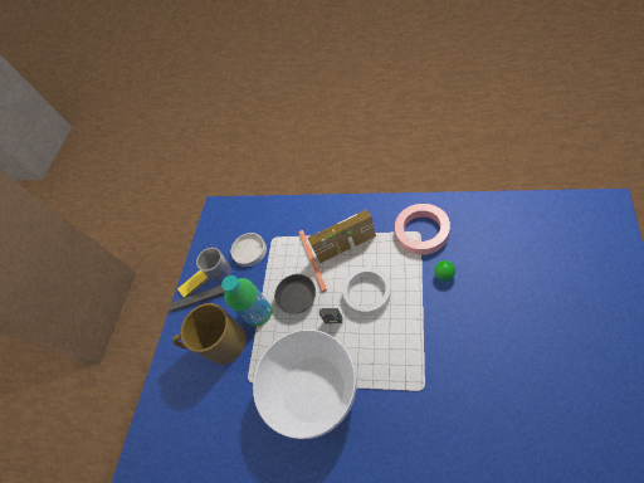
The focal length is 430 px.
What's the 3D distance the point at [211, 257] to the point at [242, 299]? About 0.206 meters.
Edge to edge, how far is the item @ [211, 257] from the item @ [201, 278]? About 0.009 meters.
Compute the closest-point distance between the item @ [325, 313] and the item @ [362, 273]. About 0.023 meters.
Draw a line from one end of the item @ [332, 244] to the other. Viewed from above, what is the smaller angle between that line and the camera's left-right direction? About 23 degrees.
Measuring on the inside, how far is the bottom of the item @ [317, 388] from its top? About 0.069 meters.
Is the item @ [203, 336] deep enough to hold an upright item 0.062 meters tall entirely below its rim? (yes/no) Yes.
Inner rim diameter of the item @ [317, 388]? About 0.176 meters.
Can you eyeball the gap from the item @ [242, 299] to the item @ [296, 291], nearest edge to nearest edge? About 0.015 meters.
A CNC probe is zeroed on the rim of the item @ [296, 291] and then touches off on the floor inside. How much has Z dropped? About 0.018 meters.
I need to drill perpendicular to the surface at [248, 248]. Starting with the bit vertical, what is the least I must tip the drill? About 0 degrees.
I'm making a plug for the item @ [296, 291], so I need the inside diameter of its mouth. About 0.083 meters.
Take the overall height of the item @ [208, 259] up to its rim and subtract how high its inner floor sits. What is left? About 0.065 meters.
